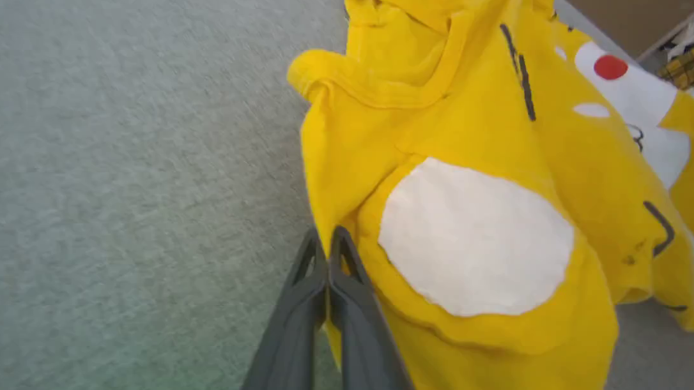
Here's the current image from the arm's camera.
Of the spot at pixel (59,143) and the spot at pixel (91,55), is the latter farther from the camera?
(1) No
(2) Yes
2
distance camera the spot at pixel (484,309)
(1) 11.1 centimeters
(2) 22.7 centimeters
1
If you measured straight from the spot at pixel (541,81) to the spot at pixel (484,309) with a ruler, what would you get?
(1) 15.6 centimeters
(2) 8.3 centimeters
1
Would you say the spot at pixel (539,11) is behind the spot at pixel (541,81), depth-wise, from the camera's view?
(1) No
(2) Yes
2
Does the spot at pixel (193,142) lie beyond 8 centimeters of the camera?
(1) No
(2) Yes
2
